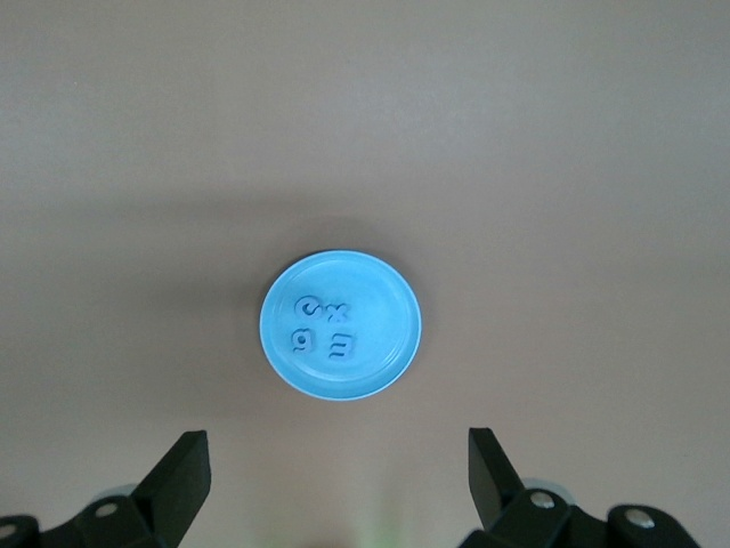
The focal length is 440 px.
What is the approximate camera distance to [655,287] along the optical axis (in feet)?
1.88

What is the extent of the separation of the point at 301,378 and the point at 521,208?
34.9 centimetres

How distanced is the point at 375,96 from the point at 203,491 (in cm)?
44.9

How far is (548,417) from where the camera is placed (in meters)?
0.62

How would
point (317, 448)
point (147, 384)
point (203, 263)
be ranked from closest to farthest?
point (203, 263), point (147, 384), point (317, 448)

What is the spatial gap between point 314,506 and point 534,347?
0.39m

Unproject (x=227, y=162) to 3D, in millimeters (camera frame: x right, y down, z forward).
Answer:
(-161, -130, 507)

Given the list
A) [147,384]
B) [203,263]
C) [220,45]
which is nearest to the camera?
[220,45]

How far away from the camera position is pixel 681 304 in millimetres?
581

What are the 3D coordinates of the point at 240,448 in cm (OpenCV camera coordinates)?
(-17.7, 23.9, 61.0)

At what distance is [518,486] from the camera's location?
0.11 metres

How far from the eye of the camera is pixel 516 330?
1.905ft

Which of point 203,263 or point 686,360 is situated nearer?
point 203,263

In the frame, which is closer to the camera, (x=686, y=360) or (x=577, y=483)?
(x=686, y=360)

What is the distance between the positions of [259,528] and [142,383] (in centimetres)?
27.9

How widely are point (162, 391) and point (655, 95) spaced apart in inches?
27.95

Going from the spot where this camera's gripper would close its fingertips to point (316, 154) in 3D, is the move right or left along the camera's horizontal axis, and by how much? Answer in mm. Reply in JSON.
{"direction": "left", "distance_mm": 48}

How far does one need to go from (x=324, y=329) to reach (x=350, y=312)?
0.04 metres

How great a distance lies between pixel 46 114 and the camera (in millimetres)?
484

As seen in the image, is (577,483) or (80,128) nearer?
(80,128)

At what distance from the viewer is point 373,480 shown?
0.64m

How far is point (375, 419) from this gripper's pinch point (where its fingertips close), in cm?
46.5

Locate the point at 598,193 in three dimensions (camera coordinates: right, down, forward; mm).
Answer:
(282, -101, 536)

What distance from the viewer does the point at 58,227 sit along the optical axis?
0.52m

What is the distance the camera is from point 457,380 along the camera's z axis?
0.60m

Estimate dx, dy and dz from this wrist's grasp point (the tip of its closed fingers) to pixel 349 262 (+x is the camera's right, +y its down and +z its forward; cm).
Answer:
(-1.1, -7.6, 37.0)

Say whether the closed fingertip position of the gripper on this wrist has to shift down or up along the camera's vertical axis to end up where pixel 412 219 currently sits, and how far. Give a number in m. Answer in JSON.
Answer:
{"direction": "up", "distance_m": 0.128}
